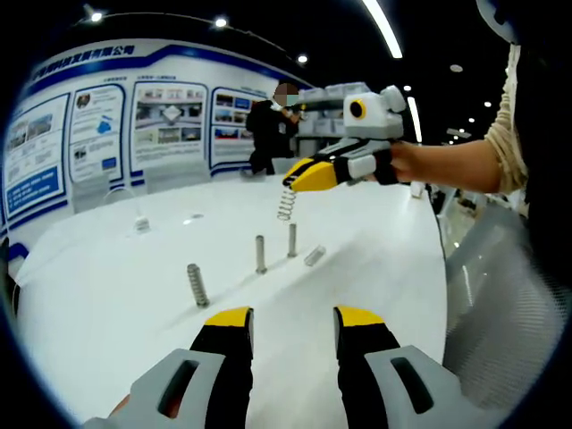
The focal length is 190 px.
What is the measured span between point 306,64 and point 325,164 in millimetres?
4103

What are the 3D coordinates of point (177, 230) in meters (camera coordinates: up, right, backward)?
(-0.026, -0.272, -0.401)

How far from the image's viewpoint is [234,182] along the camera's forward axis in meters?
1.099

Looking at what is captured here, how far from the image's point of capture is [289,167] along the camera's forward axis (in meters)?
1.670

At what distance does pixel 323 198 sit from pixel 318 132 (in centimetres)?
224.7

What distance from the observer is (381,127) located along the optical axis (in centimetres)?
19.1

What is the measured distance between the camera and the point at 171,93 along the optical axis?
1.459m

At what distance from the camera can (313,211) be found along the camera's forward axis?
578 mm

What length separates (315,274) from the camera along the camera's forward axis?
0.274 m

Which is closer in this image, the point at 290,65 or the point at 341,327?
the point at 341,327

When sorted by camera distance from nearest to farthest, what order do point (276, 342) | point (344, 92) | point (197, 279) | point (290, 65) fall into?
point (276, 342), point (197, 279), point (344, 92), point (290, 65)

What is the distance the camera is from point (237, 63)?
6.305 ft

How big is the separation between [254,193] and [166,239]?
490 mm

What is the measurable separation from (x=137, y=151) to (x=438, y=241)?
2.356 m

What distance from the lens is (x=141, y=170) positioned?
1.515 meters

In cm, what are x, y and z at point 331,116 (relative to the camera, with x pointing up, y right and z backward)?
(221.3, 88.3, -360.6)

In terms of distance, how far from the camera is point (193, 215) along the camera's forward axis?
1.645 ft

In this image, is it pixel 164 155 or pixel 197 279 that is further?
pixel 164 155

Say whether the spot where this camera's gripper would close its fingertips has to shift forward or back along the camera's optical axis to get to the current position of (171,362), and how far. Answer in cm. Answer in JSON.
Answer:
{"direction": "back", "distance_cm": 7.2}

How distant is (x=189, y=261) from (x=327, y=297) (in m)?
0.228

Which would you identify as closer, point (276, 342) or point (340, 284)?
point (276, 342)

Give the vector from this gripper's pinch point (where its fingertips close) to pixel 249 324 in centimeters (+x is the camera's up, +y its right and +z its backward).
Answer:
(0.4, -2.4, 3.0)

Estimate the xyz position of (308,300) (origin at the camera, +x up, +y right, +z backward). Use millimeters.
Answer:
(-101, 23, -221)

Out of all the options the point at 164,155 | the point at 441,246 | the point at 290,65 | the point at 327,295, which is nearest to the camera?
the point at 327,295

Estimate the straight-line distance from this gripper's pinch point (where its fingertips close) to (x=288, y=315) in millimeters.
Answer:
96

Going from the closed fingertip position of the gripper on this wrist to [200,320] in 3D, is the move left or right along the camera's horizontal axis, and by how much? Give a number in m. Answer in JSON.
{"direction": "left", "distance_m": 0.104}

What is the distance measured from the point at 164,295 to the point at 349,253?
1.021ft
